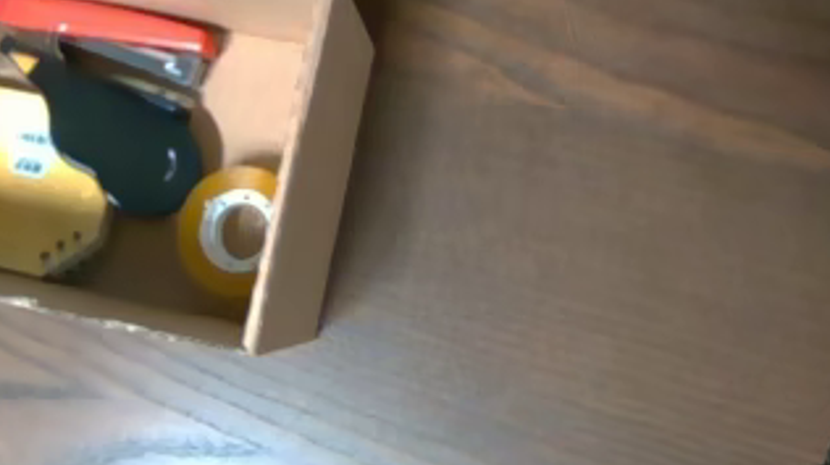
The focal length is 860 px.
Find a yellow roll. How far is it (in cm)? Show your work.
Pixel: (235, 187)
Endpoints: (205, 288), (239, 167)
Apparent size = sqrt((239 - 205)**2 + (288 - 167)**2) = 126 px
Actual size ~ 5.4 cm
Depth = focal length * actual size / apparent size = 860 * 5.4 / 126 = 36.9 cm
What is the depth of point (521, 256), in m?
0.369
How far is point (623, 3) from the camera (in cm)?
37.7
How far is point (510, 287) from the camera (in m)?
0.368
